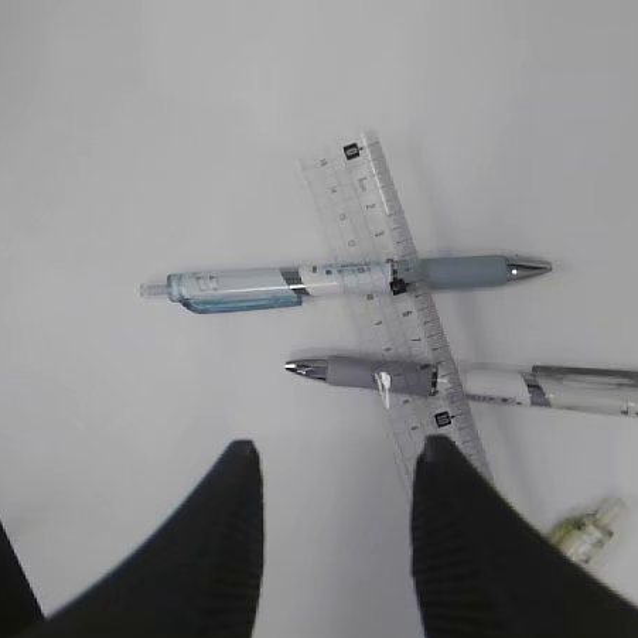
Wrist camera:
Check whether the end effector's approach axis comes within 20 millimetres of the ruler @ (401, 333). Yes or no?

no

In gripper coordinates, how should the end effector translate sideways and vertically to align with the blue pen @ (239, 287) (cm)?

left 3.2 centimetres, then down 2.3 centimetres

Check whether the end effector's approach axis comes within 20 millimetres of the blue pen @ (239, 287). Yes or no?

no

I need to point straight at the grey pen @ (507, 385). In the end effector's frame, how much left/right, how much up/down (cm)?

right 6.6 centimetres, then down 5.6 centimetres

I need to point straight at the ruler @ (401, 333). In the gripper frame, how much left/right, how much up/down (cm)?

right 2.7 centimetres, then down 3.9 centimetres

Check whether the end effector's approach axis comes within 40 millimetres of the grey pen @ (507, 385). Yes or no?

no

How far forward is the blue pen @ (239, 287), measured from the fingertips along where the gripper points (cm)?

13.6 centimetres

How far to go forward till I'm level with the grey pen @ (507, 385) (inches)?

4.7 inches

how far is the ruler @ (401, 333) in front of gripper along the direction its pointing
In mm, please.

129 millimetres

